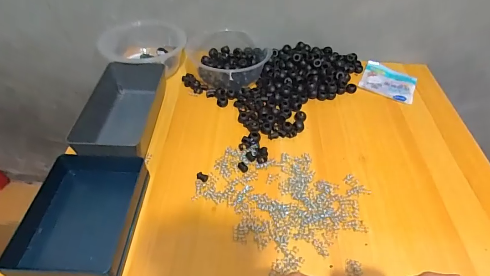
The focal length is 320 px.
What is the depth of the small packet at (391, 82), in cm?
59.8
